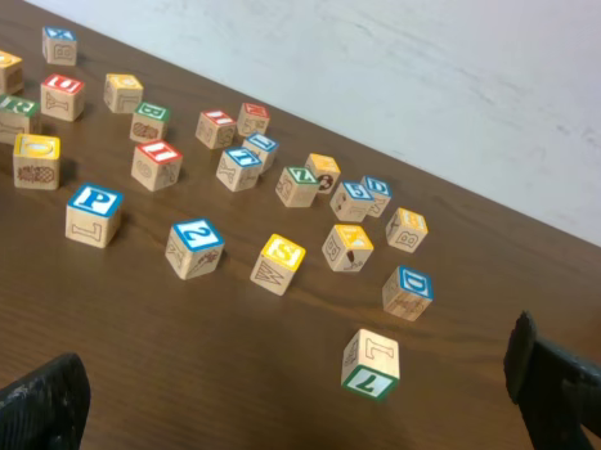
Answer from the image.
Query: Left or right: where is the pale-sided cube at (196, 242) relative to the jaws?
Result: Left.
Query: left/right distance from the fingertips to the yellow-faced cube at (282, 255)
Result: Left 0.6 cm.
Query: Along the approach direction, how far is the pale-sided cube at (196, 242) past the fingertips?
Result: 19.4 cm.
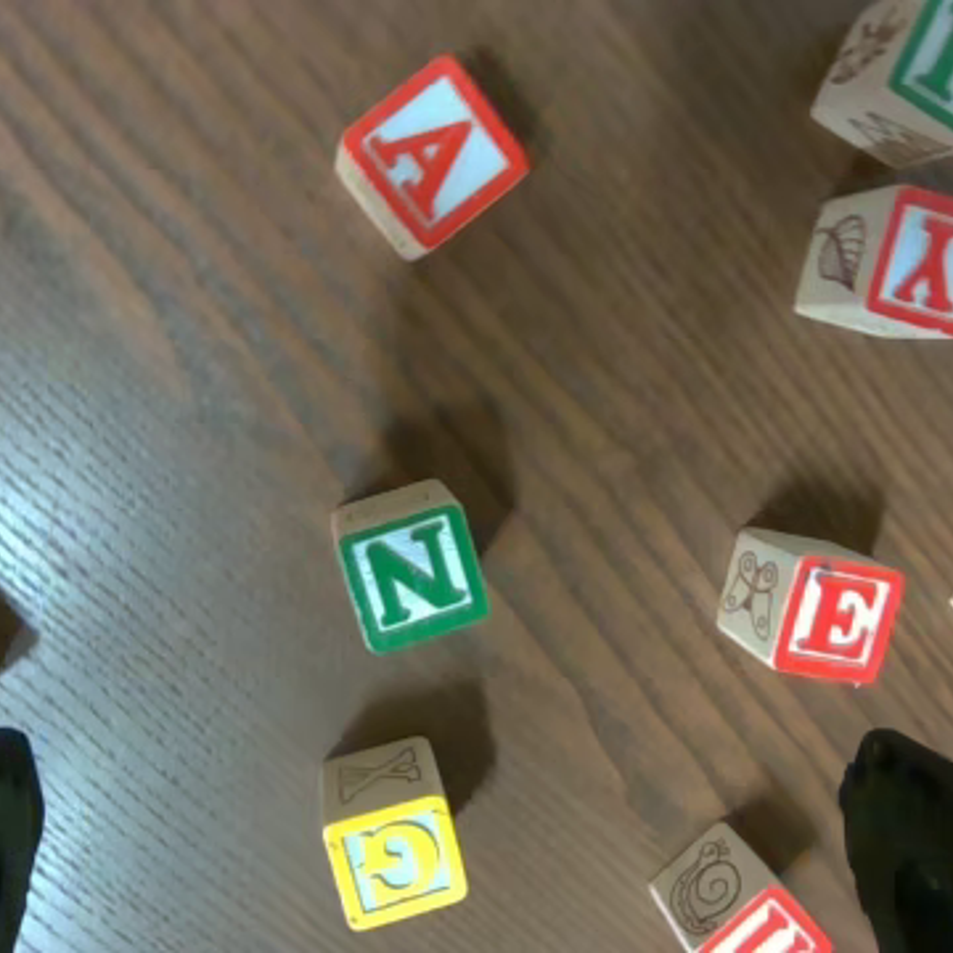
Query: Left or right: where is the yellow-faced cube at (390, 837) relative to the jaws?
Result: Left.
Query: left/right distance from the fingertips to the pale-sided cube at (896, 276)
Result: Right 10.8 cm.
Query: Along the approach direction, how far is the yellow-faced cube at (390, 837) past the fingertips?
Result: 7.5 cm.
